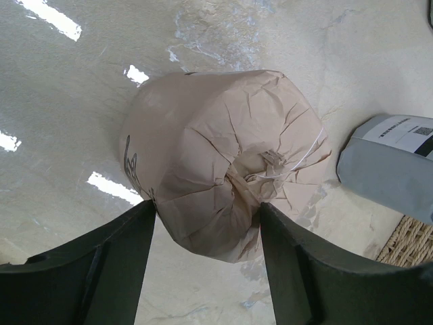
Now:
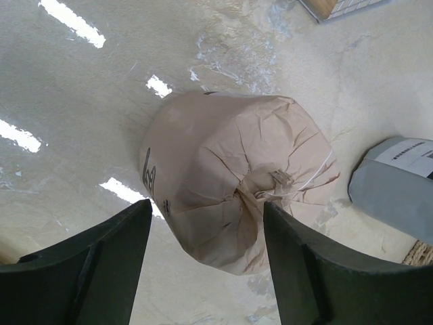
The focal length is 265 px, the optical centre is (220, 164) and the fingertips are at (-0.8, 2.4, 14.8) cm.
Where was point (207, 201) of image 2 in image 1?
[196, 187]
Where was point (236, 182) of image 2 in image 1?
[226, 165]
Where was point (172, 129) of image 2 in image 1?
[152, 113]
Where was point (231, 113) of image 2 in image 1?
[217, 90]
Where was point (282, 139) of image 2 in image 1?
[272, 117]
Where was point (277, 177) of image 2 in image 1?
[268, 158]
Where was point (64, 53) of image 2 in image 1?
[25, 33]
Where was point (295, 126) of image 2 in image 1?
[286, 102]
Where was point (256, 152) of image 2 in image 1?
[246, 131]
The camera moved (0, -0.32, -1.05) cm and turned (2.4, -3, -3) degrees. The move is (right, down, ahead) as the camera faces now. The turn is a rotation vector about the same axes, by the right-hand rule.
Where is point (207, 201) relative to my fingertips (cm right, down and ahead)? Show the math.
Match in image 1: (196, 187)
Lens distortion: small
With the camera's turn undone = (196, 187) rotated by (-2.4, 3, 3) degrees = (208, 197)
Parallax in y = 197 - 201 = -4 px, too small to triangulate
Depth ≈ 13.1 cm
Right of the camera = (x - centre x) · depth / focal length = (207 - 220) · 13.1 / 265 = -0.6 cm
Down from the camera = (y - centre y) · depth / focal length = (201 - 164) · 13.1 / 265 = 1.8 cm
Offset = (right, down, depth) - fingertips = (-0.6, 1.8, 13.1) - (-0.8, 2.4, 14.8) = (0.2, -0.6, -1.7) cm
Between the fingers? maybe
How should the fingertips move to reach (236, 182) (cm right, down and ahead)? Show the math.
Match in image 1: (226, 165)
Lens distortion: small
With the camera's turn undone = (226, 165) rotated by (-2.4, 3, 3) degrees = (240, 177)
Parallax in y = 177 - 182 = -5 px, too small to triangulate
Depth ≈ 13.1 cm
Right of the camera = (x - centre x) · depth / focal length = (236 - 220) · 13.1 / 265 = 0.8 cm
Down from the camera = (y - centre y) · depth / focal length = (182 - 164) · 13.1 / 265 = 0.9 cm
Offset = (right, down, depth) - fingertips = (0.8, 0.9, 13.1) - (-0.8, 2.4, 14.8) = (1.6, -1.5, -1.7) cm
Between the fingers? no
